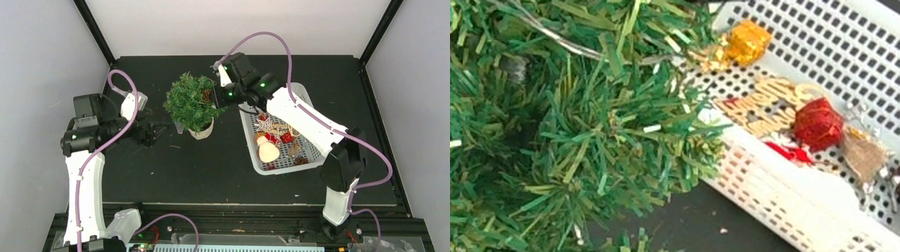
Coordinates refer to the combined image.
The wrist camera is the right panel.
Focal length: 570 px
the tree at x=488, y=89 distance from lens (meters): 0.229
the red ball at x=818, y=122 - width (meters): 0.045
depth reading for the gold cube at x=744, y=42 (meters): 0.570
the gold cube at x=744, y=42 ↔ the red ball at x=818, y=122 distance (meters): 0.113
